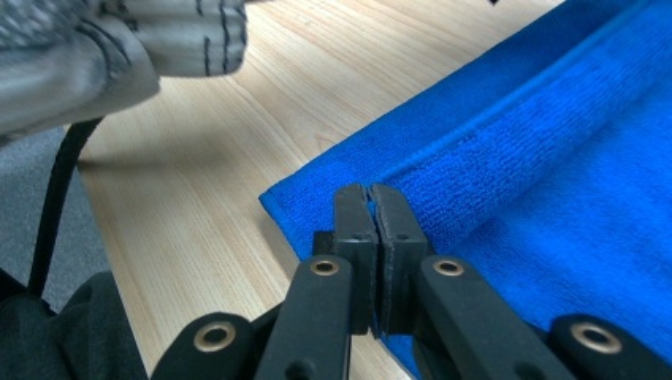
- Give me the range from the camera to the spot at pixel (655, 24). (Unit: cm) Number only.
= 17.5
- I'm trying to figure out if the spot at pixel (376, 154) or the spot at pixel (305, 119) is closer to the camera. Which?
= spot at pixel (376, 154)
- Is it the spot at pixel (409, 295) or the spot at pixel (606, 271) that's farther from the camera?
= spot at pixel (606, 271)
- What is the distance between the camera and the spot at pixel (620, 144)? (Unit: cm) Number only.
= 17.4
- depth of the spot at pixel (528, 38)
(Unit: cm) Number only.
= 22.1
